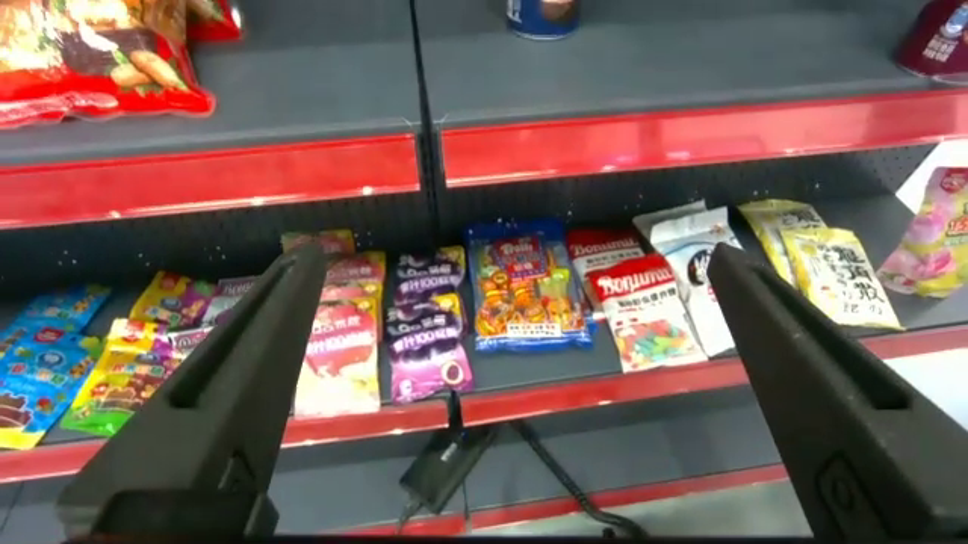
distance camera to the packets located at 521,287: 72.0cm.
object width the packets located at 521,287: 14.8cm.
